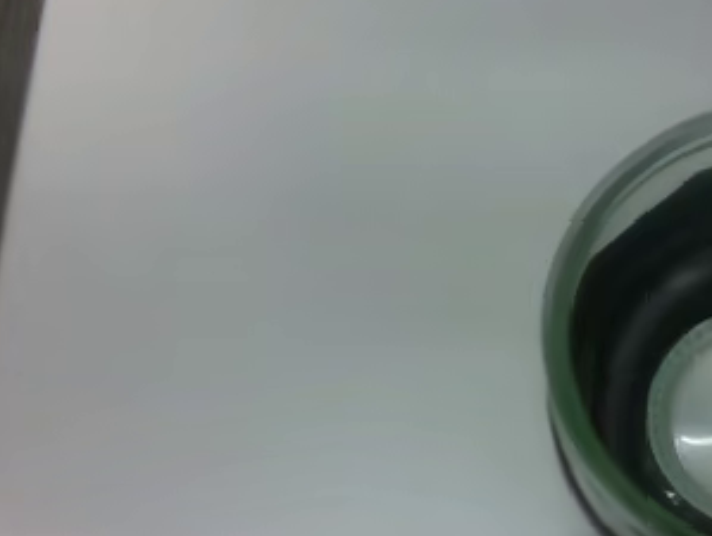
Give the depth of the point at (177, 141) relative to the camera. Reply in plain English.
The camera is 28.9 centimeters from the point at (177, 141).
Please report the distance between the lens and the point at (556, 480). Reply in plain English.
Around 25.3 centimeters.
From this vantage point, how far off is the point at (491, 494)? Reply in plain English.
The point at (491, 494) sits about 25.4 centimeters away.
Give the depth of the point at (589, 303) relative to the camera. Reply in plain English.
Estimated at 23.0 centimeters.
